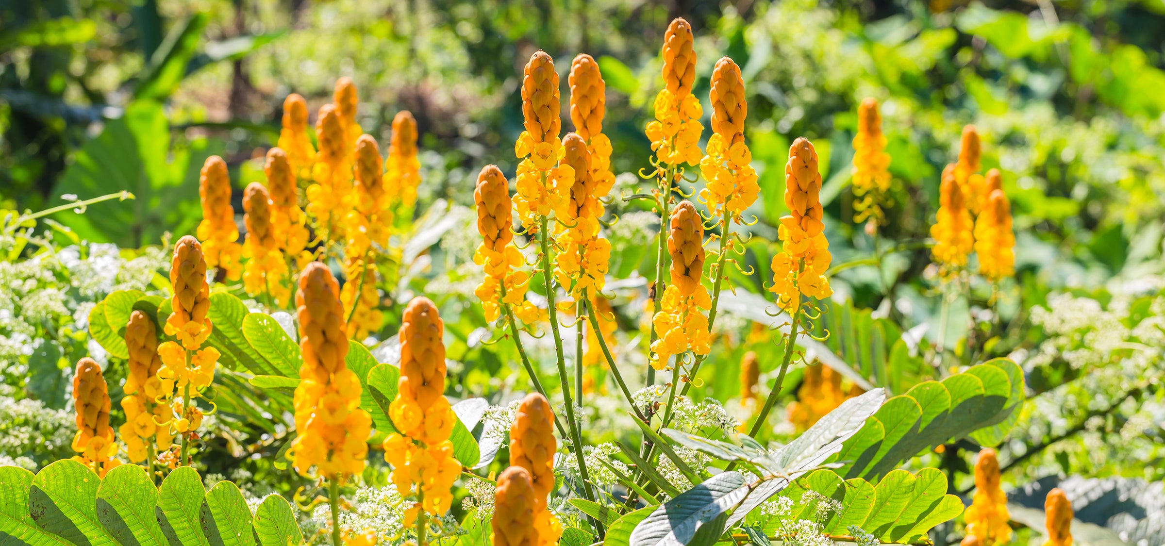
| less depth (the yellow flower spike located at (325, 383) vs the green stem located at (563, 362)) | The yellow flower spike |
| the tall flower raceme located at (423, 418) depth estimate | 0.85m |
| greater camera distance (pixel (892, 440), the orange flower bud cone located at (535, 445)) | Pixel (892, 440) |
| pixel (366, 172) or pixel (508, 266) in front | Pixel (508, 266) |
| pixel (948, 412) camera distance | 1.22m |
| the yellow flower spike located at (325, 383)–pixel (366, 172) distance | 0.57m |
